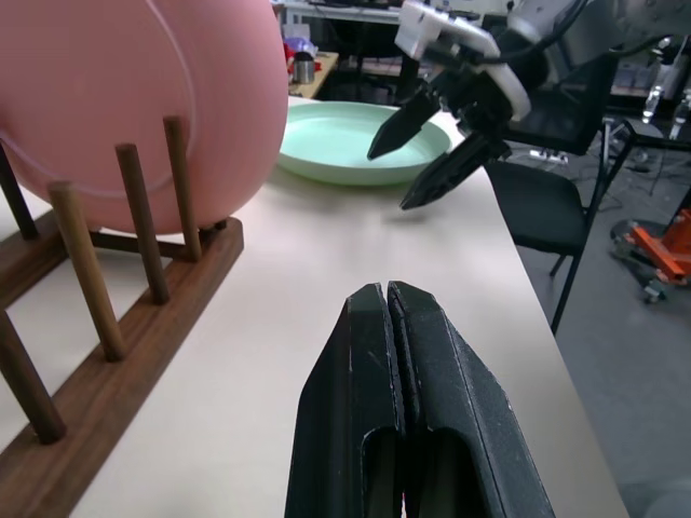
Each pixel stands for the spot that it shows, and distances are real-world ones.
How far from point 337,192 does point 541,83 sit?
0.598ft

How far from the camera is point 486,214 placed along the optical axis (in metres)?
0.364

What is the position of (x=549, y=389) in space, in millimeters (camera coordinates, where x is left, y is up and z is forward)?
(-101, -65, 211)

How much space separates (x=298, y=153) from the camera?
43.4 centimetres

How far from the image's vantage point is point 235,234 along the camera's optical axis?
280mm

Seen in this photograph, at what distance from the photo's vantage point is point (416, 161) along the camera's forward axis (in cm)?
43.9

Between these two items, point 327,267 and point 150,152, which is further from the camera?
point 327,267

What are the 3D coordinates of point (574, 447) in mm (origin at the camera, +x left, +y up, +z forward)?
(-99, -82, 184)

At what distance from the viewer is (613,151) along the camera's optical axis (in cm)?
109.0

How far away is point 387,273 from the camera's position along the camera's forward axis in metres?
0.281

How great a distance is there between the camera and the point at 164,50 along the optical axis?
0.192 metres

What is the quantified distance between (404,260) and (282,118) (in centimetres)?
12.6

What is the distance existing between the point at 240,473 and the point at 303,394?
0.388ft

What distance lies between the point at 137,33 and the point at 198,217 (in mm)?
97

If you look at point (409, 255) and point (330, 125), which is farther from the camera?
point (330, 125)

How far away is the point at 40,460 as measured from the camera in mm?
144

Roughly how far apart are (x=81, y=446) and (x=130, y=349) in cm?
4.8

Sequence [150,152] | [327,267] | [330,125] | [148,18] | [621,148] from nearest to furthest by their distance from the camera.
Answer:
[148,18] < [150,152] < [327,267] < [330,125] < [621,148]

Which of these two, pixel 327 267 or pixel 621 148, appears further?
pixel 621 148

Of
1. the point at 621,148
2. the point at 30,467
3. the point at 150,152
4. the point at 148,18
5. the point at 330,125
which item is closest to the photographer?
the point at 30,467

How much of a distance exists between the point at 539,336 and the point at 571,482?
3.47 inches

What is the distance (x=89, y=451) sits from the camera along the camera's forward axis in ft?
0.504

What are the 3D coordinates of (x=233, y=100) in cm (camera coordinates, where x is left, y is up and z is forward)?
(5.4, 7.6, 20.6)
